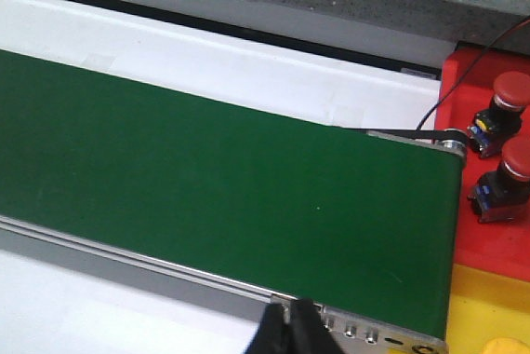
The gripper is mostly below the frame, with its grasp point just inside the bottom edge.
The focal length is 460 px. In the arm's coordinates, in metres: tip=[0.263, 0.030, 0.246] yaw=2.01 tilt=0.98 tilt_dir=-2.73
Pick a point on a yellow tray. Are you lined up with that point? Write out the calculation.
Yellow tray: at (491, 305)
Spot straight below the gripper: below the picture
Gap right in the picture ~ 0.166 m
Gap up in the picture ~ 0.110 m
Picture right, in the arm's axes = (cos(yaw), sin(yaw)) = (cos(2.01), sin(2.01)) = (-0.425, 0.905)
Picture up, in the arm's axes = (-sin(yaw), cos(yaw)) = (-0.905, -0.425)
Move = gap right * picture right + gap up * picture up = 0.166 * (-0.425, 0.905) + 0.110 * (-0.905, -0.425) = (-0.170, 0.103) m
Target = tip + move = (0.263, 0.030) + (-0.170, 0.103) = (0.093, 0.133) m
Distance to move = sqrt((-0.170)**2 + 0.103**2) = 0.199 m
Lined up (within 0.02 m)? 0.199 >= 0.02, so no
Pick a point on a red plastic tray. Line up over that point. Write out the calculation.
Red plastic tray: at (508, 249)
Spot straight below the gripper: below the picture
Gap right in the picture ~ 0.192 m
Gap up in the picture ~ 0.159 m
Picture right, in the arm's axes = (cos(yaw), sin(yaw)) = (cos(2.01), sin(2.01)) = (-0.425, 0.905)
Picture up, in the arm's axes = (-sin(yaw), cos(yaw)) = (-0.905, -0.425)
Move = gap right * picture right + gap up * picture up = 0.192 * (-0.425, 0.905) + 0.159 * (-0.905, -0.425) = (-0.225, 0.106) m
Target = tip + move = (0.263, 0.030) + (-0.225, 0.106) = (0.038, 0.136) m
Distance to move = sqrt((-0.225)**2 + 0.106**2) = 0.249 m
Lined up to begin with (within 0.02 m)? 0.249 >= 0.02, so no
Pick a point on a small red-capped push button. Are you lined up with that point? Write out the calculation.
Small red-capped push button: at (516, 88)
Spot straight below the gripper: below the picture
Gap right in the picture ~ 0.196 m
Gap up in the picture ~ 0.267 m
Picture right, in the arm's axes = (cos(yaw), sin(yaw)) = (cos(2.01), sin(2.01)) = (-0.425, 0.905)
Picture up, in the arm's axes = (-sin(yaw), cos(yaw)) = (-0.905, -0.425)
Move = gap right * picture right + gap up * picture up = 0.196 * (-0.425, 0.905) + 0.267 * (-0.905, -0.425) = (-0.325, 0.064) m
Target = tip + move = (0.263, 0.030) + (-0.325, 0.064) = (-0.062, 0.094) m
Distance to move = sqrt((-0.325)**2 + 0.064**2) = 0.331 m
Lined up (within 0.02 m)? 0.331 >= 0.02, so no
